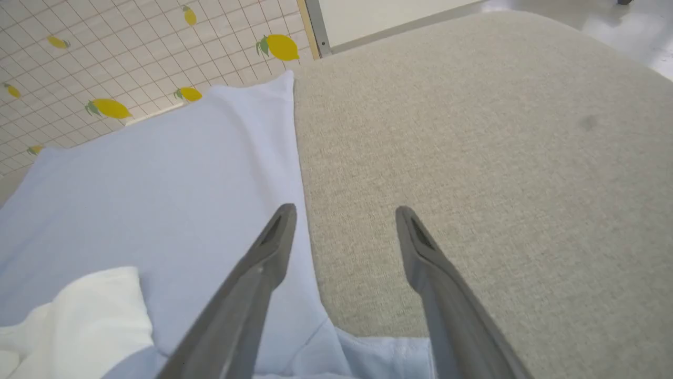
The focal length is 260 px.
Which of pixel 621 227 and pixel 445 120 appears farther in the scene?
pixel 445 120

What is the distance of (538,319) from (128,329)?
0.243 meters

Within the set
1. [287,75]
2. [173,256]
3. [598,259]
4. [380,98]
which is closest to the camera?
[598,259]

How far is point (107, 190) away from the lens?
0.895ft

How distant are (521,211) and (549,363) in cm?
9.0

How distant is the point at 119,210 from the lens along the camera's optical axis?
0.812ft

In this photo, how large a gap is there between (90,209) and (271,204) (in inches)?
8.23

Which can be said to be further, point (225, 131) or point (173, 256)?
point (225, 131)

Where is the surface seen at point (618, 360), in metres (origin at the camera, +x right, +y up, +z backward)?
(0.147, -0.089, -0.124)

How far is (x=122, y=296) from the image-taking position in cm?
16.6

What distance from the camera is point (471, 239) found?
16.9 centimetres

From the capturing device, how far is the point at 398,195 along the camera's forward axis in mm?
195

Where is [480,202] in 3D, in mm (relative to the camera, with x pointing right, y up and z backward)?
(102, -10, -183)

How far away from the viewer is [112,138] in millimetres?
356

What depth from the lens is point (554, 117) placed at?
21.8 cm

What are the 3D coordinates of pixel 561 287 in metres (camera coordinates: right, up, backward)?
(0.131, -0.057, -0.146)

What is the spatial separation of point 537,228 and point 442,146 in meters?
0.090

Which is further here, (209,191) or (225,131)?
(225,131)

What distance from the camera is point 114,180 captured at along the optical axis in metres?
0.283

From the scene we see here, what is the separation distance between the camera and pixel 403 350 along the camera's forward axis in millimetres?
138

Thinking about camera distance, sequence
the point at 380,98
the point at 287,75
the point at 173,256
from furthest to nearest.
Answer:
the point at 287,75, the point at 380,98, the point at 173,256

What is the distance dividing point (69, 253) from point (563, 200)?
41.1 centimetres

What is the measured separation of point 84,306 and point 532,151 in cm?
33.0
